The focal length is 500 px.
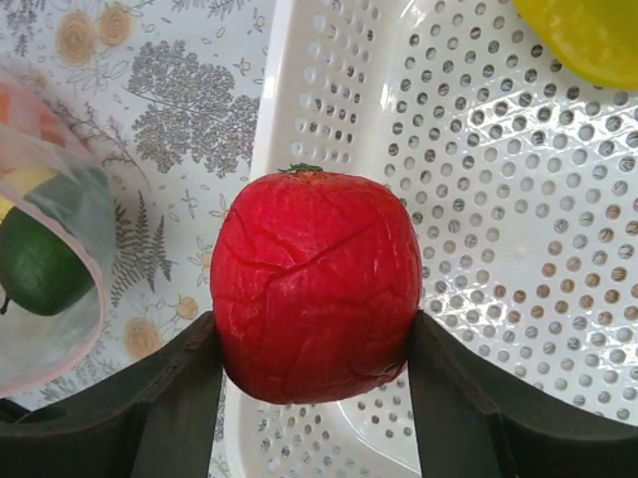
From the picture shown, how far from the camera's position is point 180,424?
0.093 m

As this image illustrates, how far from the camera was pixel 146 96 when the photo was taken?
0.359 meters

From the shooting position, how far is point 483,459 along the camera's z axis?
0.074 meters

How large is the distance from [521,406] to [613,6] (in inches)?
7.31

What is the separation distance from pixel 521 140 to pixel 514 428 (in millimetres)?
223

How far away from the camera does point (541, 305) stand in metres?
0.262

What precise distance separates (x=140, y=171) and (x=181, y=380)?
0.305 metres

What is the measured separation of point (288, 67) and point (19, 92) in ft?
0.861

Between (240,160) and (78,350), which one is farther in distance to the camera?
(240,160)

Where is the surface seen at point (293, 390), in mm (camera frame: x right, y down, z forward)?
(-6, 39, 125)

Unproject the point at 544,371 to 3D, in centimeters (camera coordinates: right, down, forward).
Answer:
(12.4, 7.3, 26.6)

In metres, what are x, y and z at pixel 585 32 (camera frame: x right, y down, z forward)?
(0.110, -0.085, 0.204)

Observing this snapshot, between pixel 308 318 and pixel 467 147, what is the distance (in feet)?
0.604

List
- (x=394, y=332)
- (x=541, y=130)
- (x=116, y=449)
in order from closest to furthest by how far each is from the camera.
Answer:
(x=116, y=449)
(x=394, y=332)
(x=541, y=130)

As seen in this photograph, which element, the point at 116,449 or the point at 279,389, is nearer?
the point at 116,449

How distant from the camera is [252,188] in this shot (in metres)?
0.136

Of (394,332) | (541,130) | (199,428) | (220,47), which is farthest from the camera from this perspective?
(220,47)

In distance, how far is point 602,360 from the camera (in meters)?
0.253

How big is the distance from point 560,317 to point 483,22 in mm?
160

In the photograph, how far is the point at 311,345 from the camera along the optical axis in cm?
12.0

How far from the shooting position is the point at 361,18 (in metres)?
0.257

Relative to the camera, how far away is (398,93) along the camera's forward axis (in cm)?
28.0

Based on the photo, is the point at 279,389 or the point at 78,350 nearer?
the point at 279,389
